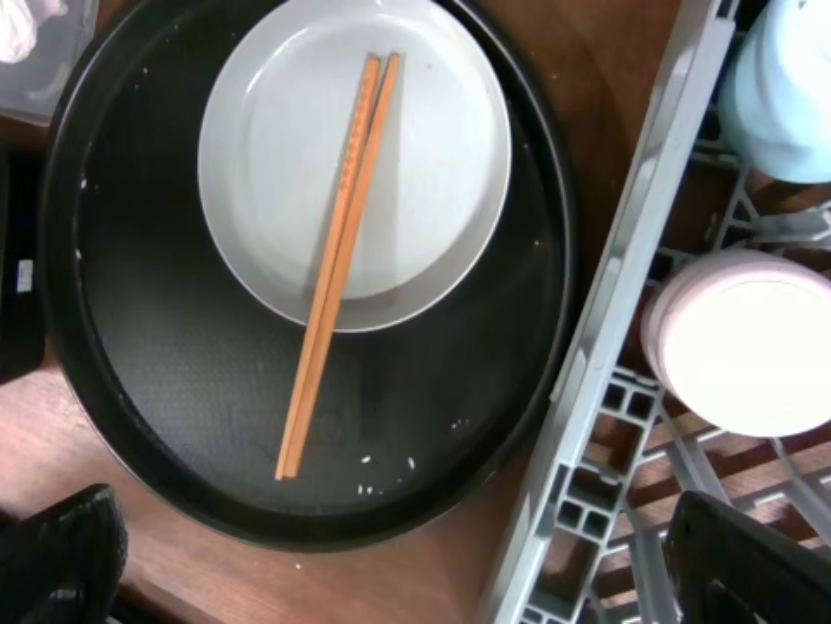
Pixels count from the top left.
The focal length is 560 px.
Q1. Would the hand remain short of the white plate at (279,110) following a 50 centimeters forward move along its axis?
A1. no

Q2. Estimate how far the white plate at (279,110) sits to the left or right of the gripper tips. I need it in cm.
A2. left by 7 centimeters

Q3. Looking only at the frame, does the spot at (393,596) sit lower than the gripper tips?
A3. yes

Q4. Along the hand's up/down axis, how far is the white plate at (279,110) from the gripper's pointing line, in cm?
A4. up by 4 centimeters

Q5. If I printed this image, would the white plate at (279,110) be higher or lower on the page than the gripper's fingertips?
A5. higher

